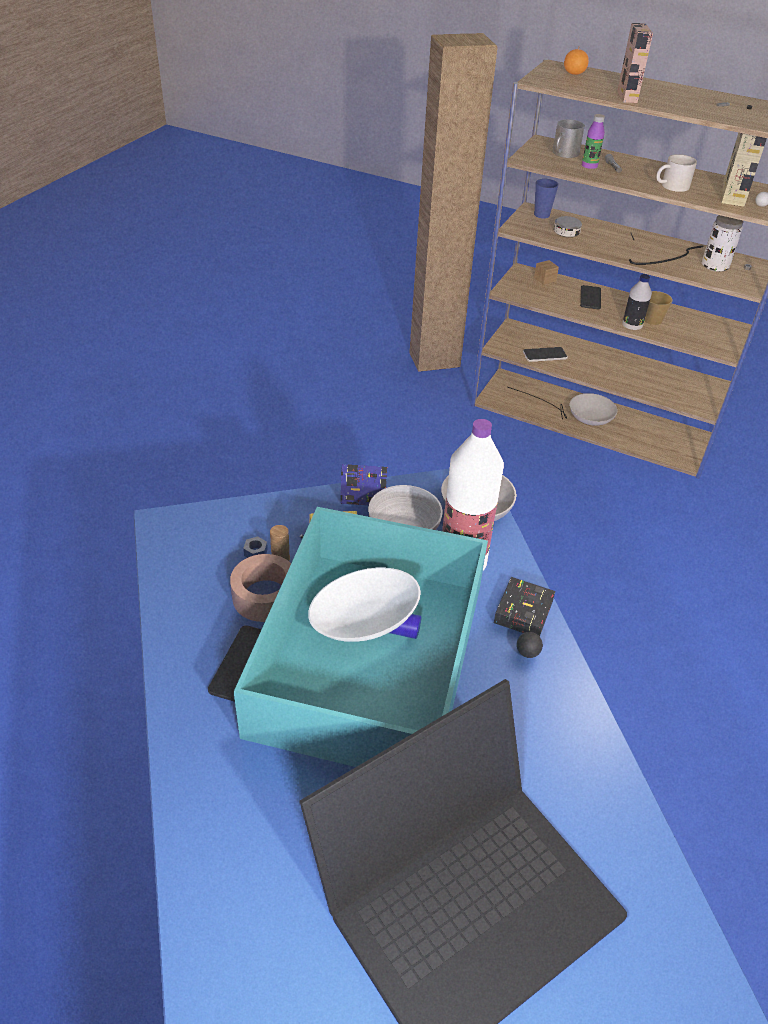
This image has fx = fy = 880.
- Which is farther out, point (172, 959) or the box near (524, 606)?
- the box near (524, 606)
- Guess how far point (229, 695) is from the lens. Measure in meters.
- roughly 1.38 metres
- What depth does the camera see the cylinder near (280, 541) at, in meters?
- roughly 1.55 metres
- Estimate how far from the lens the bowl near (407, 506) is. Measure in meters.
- roughly 1.69 metres
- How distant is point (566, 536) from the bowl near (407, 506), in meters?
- roughly 1.22 metres
